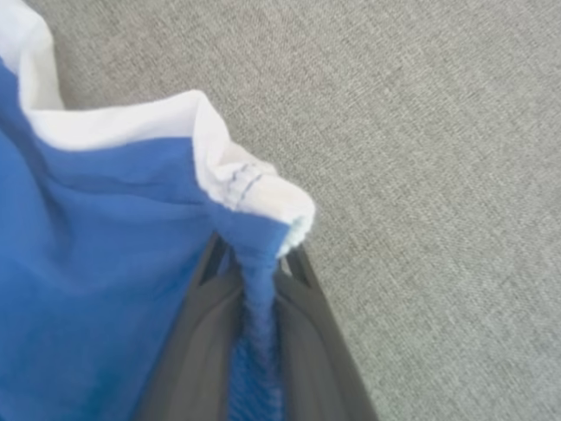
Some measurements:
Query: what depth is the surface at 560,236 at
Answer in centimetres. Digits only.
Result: 15.8
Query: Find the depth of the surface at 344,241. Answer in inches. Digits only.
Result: 5.5
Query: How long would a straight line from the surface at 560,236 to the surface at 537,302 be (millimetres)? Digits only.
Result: 25
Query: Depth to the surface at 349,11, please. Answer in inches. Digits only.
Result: 5.9
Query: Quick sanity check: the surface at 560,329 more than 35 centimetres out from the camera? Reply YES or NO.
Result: NO
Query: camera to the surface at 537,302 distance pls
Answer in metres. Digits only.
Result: 0.152
